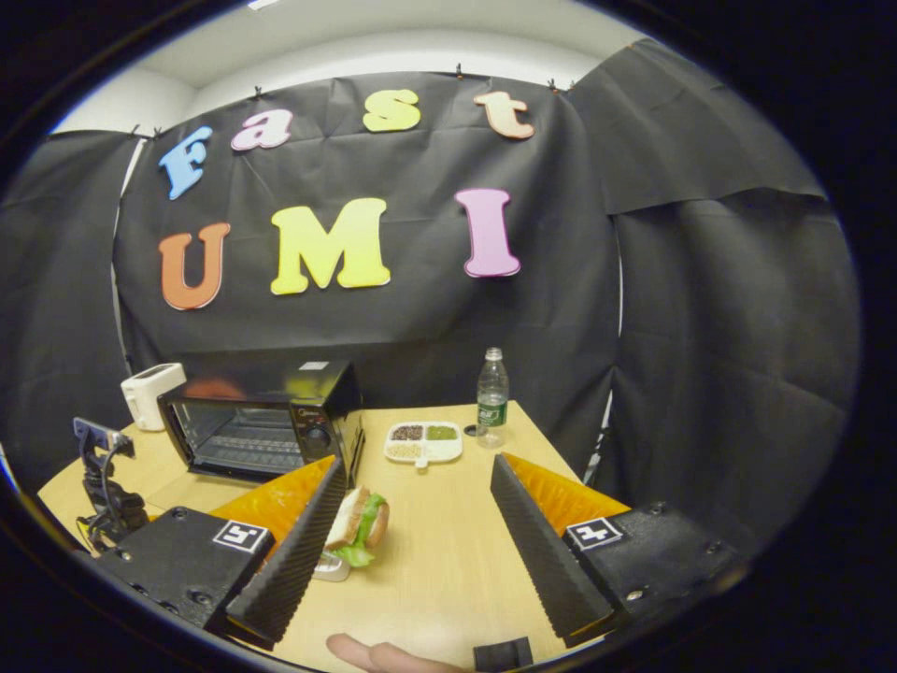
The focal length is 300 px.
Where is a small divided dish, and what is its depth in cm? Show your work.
Location: (425, 440)
Endpoints: (384, 445), (461, 445)
Size in pixels = 461 - 384 = 77 px
Real size ≈ 16.1 cm
Distance = focal length · real size / size in pixels = 300 · 16.1 / 77 = 62.7 cm
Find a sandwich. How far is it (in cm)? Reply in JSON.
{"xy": [363, 515], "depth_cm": 26.7}
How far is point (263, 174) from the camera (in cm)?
74.1
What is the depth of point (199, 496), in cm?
37.8
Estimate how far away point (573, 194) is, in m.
0.73
